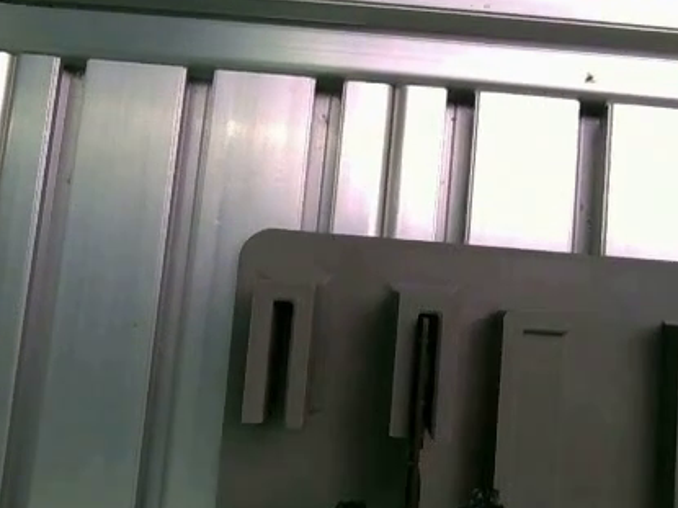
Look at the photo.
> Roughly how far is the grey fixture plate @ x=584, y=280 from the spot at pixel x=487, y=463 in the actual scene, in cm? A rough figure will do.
6 centimeters.
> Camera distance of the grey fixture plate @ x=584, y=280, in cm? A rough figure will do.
18 centimeters.
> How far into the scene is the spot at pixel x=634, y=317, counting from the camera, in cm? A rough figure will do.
18 centimeters.
